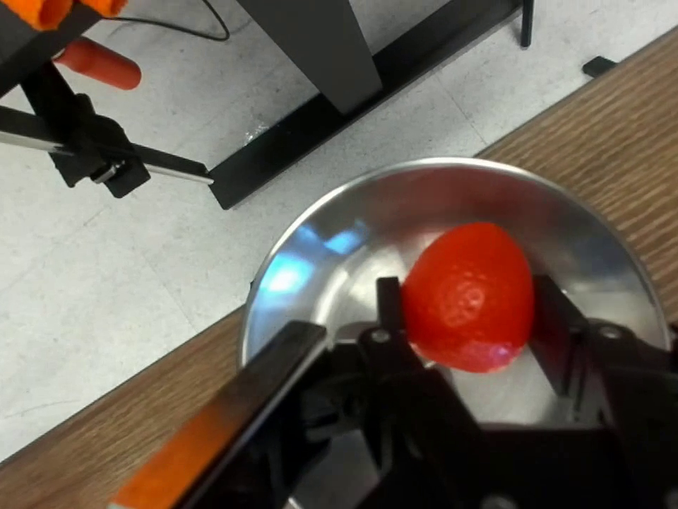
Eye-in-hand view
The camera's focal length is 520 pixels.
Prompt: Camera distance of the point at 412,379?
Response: Estimated at 10.0 centimeters.

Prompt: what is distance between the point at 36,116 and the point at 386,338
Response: 21.3 centimeters

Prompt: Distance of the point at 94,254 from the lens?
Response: 99.3 centimeters from the camera.

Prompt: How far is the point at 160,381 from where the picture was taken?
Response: Depth: 21.5 centimeters.

